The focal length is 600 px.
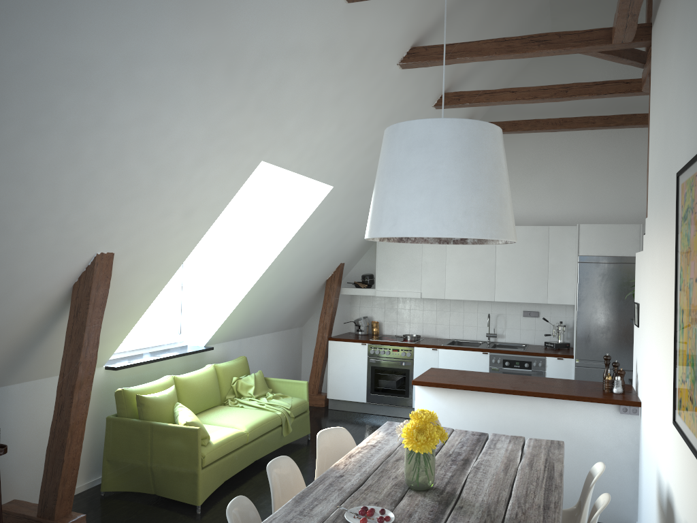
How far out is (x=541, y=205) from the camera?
750 cm

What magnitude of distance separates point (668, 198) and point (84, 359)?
3609 mm

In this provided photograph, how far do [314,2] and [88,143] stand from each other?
1.55 metres

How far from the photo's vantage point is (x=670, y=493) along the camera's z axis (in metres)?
3.03

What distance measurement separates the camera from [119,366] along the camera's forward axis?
195 inches

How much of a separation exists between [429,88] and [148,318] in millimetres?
22757

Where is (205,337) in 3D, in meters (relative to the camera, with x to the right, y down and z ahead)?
(-1.48, 0.79, 6.27)

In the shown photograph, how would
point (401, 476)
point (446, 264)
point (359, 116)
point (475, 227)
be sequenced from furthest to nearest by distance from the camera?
1. point (446, 264)
2. point (359, 116)
3. point (401, 476)
4. point (475, 227)

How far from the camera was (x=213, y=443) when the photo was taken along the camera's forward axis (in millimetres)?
4644

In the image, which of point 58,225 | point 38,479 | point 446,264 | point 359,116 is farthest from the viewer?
point 446,264

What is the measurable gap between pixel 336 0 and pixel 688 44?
6.54 feet

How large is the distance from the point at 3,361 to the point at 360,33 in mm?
3218

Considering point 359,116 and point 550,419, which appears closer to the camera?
point 550,419

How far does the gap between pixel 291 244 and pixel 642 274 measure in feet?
10.5

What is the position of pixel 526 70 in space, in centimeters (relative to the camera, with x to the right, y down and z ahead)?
(224, -240, 759)

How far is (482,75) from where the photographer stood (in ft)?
21.9

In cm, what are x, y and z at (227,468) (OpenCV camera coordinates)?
(-97, 165, 481)

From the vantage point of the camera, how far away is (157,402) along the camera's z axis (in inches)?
186

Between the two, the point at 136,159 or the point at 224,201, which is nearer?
the point at 136,159

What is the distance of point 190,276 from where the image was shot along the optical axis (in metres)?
6.34

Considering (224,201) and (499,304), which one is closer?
(224,201)

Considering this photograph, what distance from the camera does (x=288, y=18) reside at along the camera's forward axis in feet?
11.6

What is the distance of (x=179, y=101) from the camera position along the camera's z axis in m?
3.34
